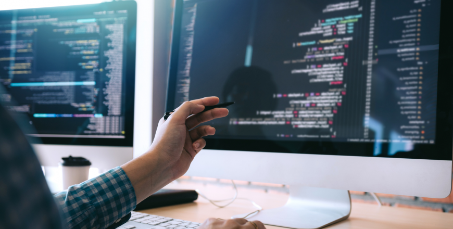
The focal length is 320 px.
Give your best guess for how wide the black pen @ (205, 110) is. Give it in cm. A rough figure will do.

about 1 cm

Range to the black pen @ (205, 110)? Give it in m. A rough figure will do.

about 0.61 m

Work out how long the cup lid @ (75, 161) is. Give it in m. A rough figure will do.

about 0.08 m

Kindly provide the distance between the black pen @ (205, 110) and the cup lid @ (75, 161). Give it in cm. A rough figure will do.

about 43 cm

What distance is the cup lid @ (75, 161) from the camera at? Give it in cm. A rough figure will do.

about 82 cm

